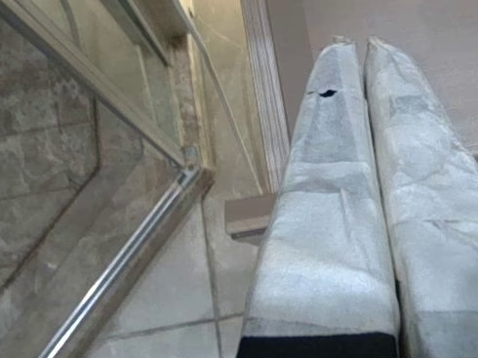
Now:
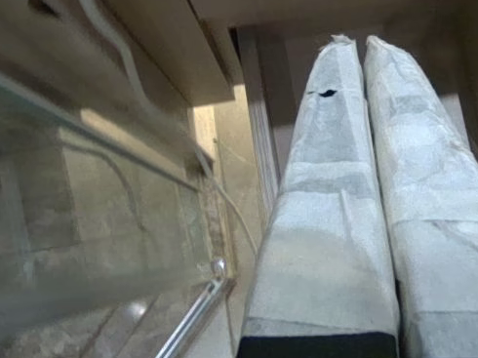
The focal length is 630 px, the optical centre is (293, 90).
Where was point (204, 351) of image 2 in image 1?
[173, 264]
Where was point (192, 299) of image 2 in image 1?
[158, 193]
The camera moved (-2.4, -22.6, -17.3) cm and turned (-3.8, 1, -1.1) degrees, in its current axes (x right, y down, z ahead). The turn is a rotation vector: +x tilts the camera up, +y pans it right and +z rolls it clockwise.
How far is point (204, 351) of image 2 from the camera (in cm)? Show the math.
In image 1: (173, 264)
Lens distortion: small
Corrected for the turn = (173, 264) rotated by (3.8, -1, 1.1) degrees = (161, 218)
Shift in y = 218 - 351 = -133 px
Pixels from centre = 218 - 90 = 128 px
Depth = (focal length · move down - pixels from centre · move ahead) / shift = (630 · (-22.6) - 128 · (-17.3)) / (-133) = (-14238 - (-2214.4)) / (-133) = -12023.6 / (-133) = 90.4 cm
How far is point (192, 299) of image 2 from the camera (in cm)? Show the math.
In image 1: (158, 193)
Lens distortion: small
Corrected for the turn = (158, 193) rotated by (3.8, -1, 1.1) degrees = (146, 148)
Shift in y = 148 - 299 = -151 px
Pixels from centre = 148 - 90 = 58 px
Depth = (focal length · move down - pixels from centre · move ahead) / shift = (630 · (-22.6) - 58 · (-17.3)) / (-151) = (-14238 - (-1003.4)) / (-151) = -13234.6 / (-151) = 87.6 cm
